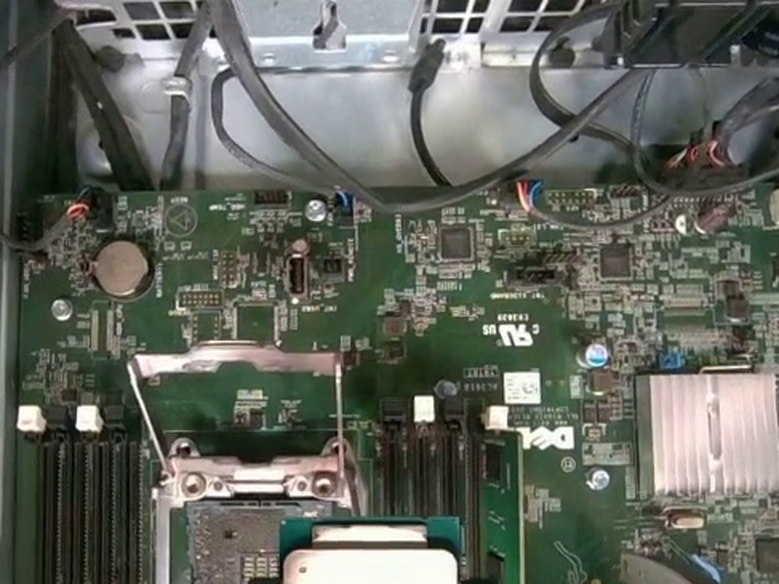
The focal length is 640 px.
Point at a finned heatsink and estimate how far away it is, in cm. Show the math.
Position in the image: (706, 429)
Opposite edges: (707, 375), (711, 494)
Size in pixels = sqrt((711 - 707)^2 + (494 - 375)^2) = 119 px
Actual size: about 4.1 cm
Depth = focal length * actual size / size in pixels = 640 * 4.1 / 119 = 22.1 cm
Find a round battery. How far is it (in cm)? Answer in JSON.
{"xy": [122, 268], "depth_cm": 23.0}
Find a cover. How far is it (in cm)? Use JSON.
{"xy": [234, 354], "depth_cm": 23.2}
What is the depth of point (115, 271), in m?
0.230
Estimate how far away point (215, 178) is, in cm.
25.2
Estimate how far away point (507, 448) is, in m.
0.201
